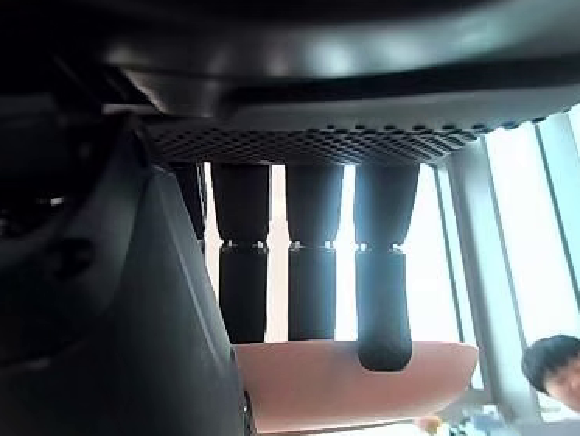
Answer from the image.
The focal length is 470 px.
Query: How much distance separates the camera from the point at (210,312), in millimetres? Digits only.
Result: 75
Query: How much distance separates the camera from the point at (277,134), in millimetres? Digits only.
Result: 79
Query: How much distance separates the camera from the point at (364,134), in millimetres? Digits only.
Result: 84
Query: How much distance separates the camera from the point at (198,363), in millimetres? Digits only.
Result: 67
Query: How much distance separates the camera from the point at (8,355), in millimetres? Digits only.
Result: 48
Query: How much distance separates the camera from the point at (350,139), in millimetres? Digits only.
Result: 94
